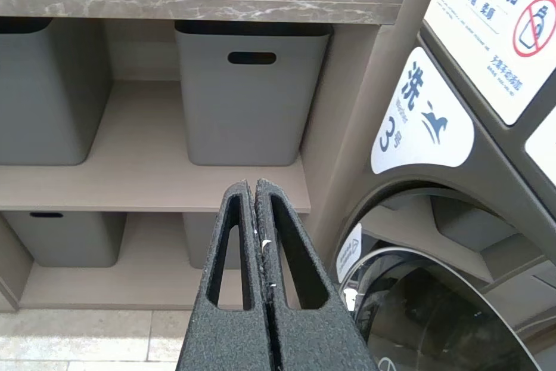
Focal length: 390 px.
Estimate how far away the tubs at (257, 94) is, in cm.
69.4
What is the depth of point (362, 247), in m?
0.49
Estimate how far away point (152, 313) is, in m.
1.07
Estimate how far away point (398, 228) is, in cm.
42.3
